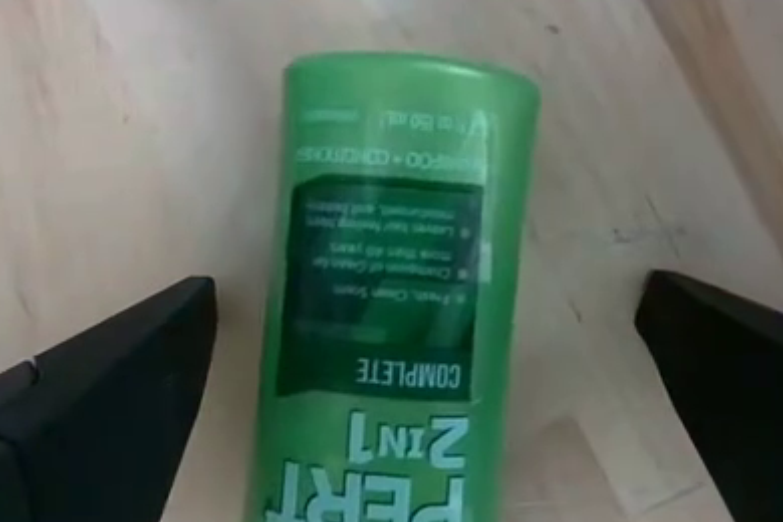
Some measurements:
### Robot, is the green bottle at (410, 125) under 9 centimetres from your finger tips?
yep

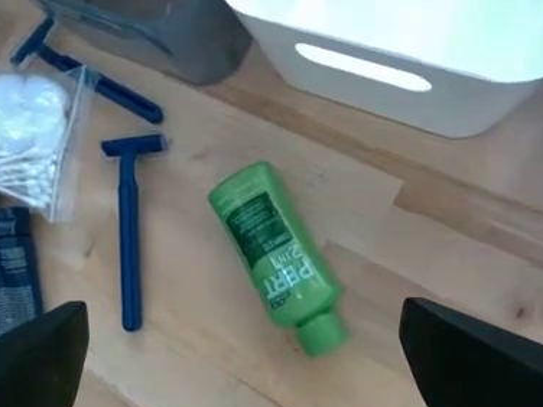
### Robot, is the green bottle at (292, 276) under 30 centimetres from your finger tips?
yep

